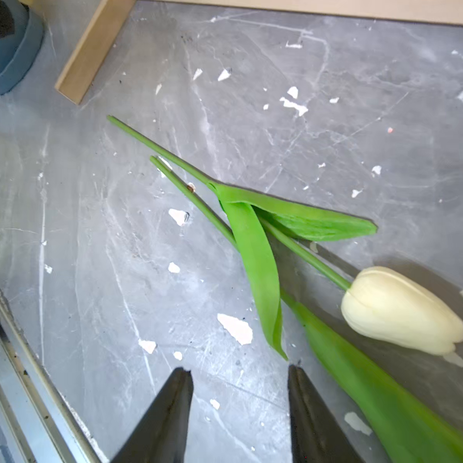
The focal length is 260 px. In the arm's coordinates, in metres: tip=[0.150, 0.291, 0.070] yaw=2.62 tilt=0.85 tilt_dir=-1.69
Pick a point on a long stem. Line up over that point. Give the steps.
Long stem: at (199, 176)
Spot straight below the gripper: (279, 359)
Gap right in the picture ~ -0.054 m
Gap up in the picture ~ 0.118 m
Picture right, in the arm's axes = (cos(yaw), sin(yaw)) = (cos(2.62), sin(2.62)) = (-0.867, 0.498)
Picture up, in the arm's axes = (-sin(yaw), cos(yaw)) = (-0.498, -0.867)
Move = gap right * picture right + gap up * picture up = -0.054 * (-0.867, 0.498) + 0.118 * (-0.498, -0.867) = (-0.012, -0.129) m
Goal = tip + move = (0.150, 0.291) + (-0.012, -0.129) = (0.138, 0.162) m
Length of the move = sqrt((-0.012)**2 + (-0.129)**2) = 0.130 m
Lined up before the move (within 0.02 m)? 0.130 >= 0.02, so no
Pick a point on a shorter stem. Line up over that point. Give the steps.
Shorter stem: at (271, 228)
Spot straight below the gripper: (279, 359)
Gap right in the picture ~ 0.001 m
Gap up in the picture ~ 0.070 m
Picture right, in the arm's axes = (cos(yaw), sin(yaw)) = (cos(2.62), sin(2.62)) = (-0.867, 0.498)
Picture up, in the arm's axes = (-sin(yaw), cos(yaw)) = (-0.498, -0.867)
Move = gap right * picture right + gap up * picture up = 0.001 * (-0.867, 0.498) + 0.070 * (-0.498, -0.867) = (-0.036, -0.060) m
Goal = tip + move = (0.150, 0.291) + (-0.036, -0.060) = (0.114, 0.231) m
Length of the move = sqrt((-0.036)**2 + (-0.060)**2) = 0.070 m
Lined up before the move (within 0.02 m)? 0.070 >= 0.02, so no
